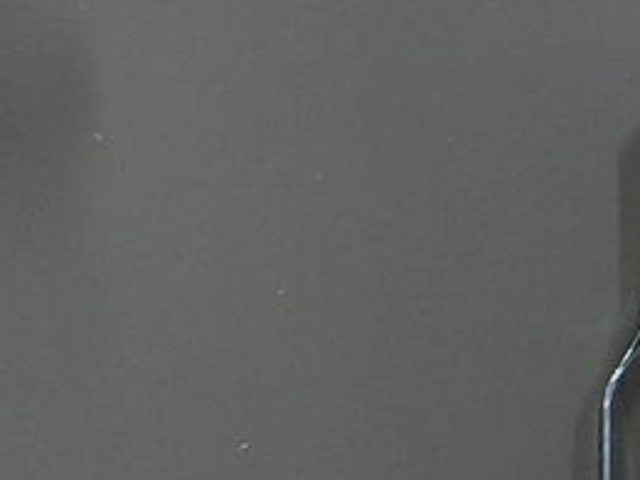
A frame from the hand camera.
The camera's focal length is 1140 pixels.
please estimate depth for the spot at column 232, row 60 38.2 centimeters
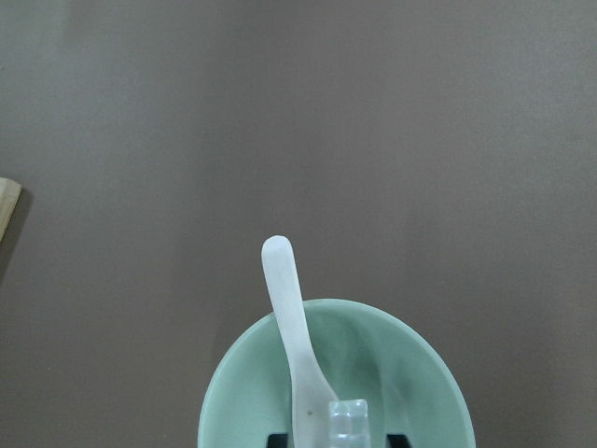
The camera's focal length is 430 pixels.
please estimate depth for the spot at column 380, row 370 23.7 centimeters
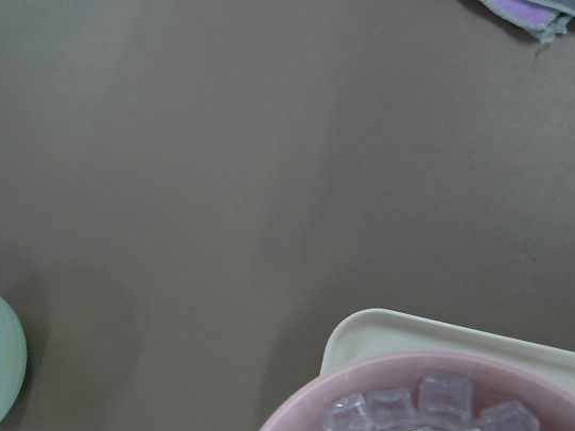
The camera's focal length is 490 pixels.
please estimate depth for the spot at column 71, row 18 47.7 centimeters
